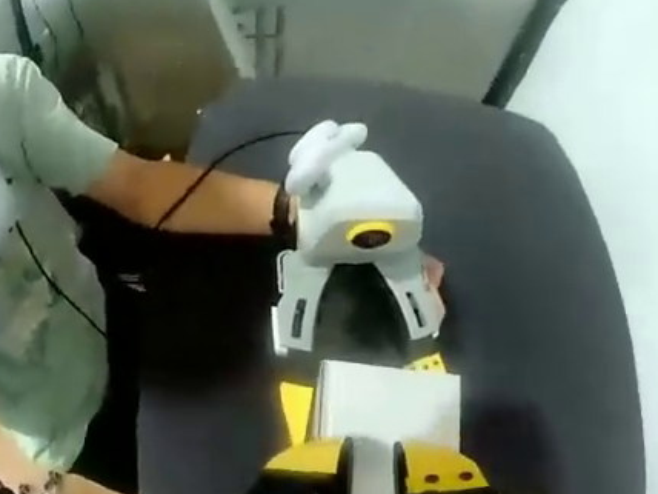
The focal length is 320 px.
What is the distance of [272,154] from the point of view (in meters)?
0.44

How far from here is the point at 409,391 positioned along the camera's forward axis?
0.12 meters

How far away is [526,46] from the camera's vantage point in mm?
599

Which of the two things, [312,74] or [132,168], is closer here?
[132,168]

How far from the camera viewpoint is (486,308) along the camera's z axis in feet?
1.13

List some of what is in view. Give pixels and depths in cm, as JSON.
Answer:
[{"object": "lid", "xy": [388, 402], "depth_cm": 12.1}, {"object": "dark table", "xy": [534, 260], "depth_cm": 38.7}]

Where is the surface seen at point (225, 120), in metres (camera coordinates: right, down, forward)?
(-0.170, -0.204, 0.478)

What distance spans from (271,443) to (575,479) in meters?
0.37

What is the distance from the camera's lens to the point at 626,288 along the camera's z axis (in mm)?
365

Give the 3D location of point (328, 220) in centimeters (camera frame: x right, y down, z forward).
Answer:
(-0.1, -1.3, 16.7)

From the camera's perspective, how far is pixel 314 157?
0.564ft

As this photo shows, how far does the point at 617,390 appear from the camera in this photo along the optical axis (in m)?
0.29

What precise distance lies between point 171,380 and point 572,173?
2.421 ft

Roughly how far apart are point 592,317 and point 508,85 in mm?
666

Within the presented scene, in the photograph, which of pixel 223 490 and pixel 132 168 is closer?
pixel 223 490

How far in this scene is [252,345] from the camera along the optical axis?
1.015 feet

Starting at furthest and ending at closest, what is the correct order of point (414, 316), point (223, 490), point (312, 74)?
point (312, 74), point (223, 490), point (414, 316)

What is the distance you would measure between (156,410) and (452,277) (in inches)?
14.32
